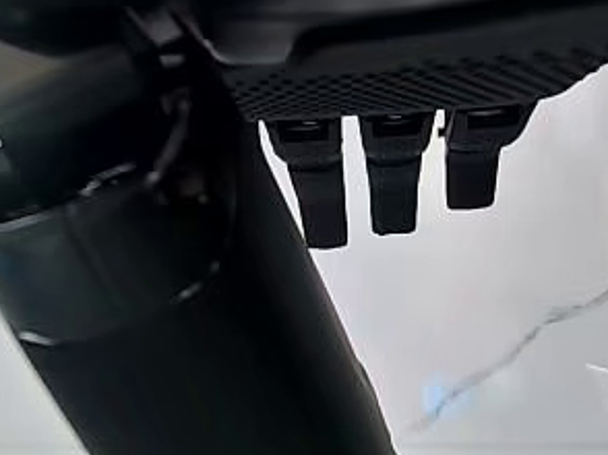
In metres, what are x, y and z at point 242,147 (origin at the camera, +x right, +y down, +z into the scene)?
(-0.006, -0.008, 0.066)

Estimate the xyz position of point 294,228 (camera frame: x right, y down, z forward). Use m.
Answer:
(-0.001, 0.000, 0.075)

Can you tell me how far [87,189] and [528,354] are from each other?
0.696 m

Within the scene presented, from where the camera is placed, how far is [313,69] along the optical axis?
6.2 centimetres

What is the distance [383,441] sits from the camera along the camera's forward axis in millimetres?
82

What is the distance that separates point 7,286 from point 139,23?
0.091 feet

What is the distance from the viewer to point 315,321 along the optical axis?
7.3 cm

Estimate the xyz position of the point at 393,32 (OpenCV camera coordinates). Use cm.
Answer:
(0.8, -1.7, 5.7)

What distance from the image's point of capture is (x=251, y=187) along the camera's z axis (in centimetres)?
6.7

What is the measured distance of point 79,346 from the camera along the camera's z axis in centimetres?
6.3

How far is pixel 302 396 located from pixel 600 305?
0.680 metres

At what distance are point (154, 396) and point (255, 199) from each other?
0.023 m

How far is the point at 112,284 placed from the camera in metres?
0.060

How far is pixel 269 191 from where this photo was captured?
2.76 inches

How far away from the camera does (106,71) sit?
2.26 inches

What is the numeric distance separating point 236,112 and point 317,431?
0.121ft

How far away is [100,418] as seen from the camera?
6.6 cm
